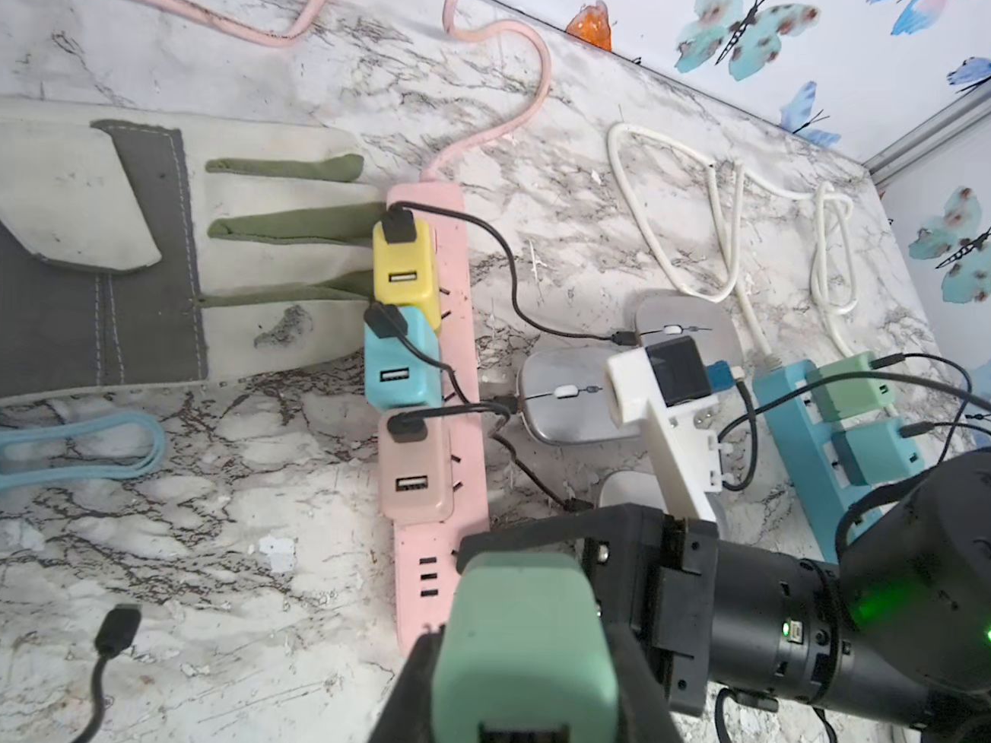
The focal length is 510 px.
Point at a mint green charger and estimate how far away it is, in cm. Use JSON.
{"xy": [522, 685], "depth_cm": 6.7}
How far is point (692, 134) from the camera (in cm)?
52.4
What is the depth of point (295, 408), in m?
0.256
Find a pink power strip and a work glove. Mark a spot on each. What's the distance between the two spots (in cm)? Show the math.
Pink power strip: pixel (411, 607), depth ≈ 21.4 cm
Work glove: pixel (87, 227), depth ≈ 22.9 cm
Offset in the image plane ≈ 21.2 cm
Depth offset = 22.9 − 21.4 = 1.5 cm
Distance = √(offset in the image plane² + depth offset²) = √(21.2² + 1.5²) = 21.3 cm
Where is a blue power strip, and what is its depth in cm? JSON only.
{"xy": [798, 433], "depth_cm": 41.1}
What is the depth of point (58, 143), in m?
0.235
